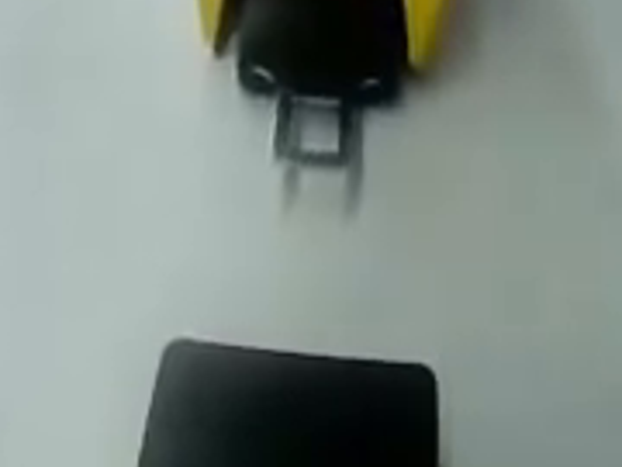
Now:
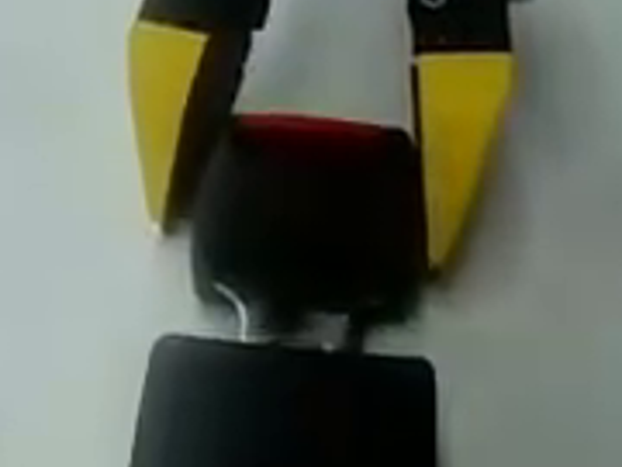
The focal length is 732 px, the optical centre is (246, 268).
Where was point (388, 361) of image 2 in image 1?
[391, 368]
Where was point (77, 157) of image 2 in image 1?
[83, 162]
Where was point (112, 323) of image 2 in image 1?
[116, 325]
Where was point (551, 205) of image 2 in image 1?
[550, 214]
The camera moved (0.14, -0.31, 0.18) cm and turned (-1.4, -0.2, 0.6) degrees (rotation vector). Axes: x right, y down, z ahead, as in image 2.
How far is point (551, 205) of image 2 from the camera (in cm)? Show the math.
In image 1: (550, 214)
Lens distortion: too large to triangulate
Estimated depth ≈ 19.1 cm
